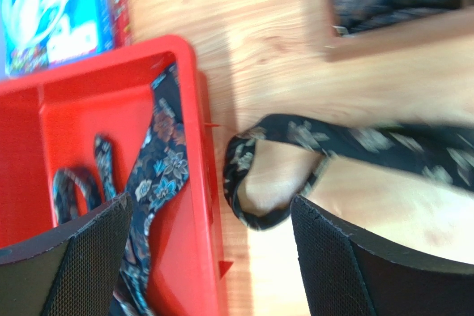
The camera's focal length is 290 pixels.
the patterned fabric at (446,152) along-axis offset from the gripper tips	0.08 m
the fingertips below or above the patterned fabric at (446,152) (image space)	Below
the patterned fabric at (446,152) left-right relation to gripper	Right
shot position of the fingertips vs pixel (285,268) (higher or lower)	Higher
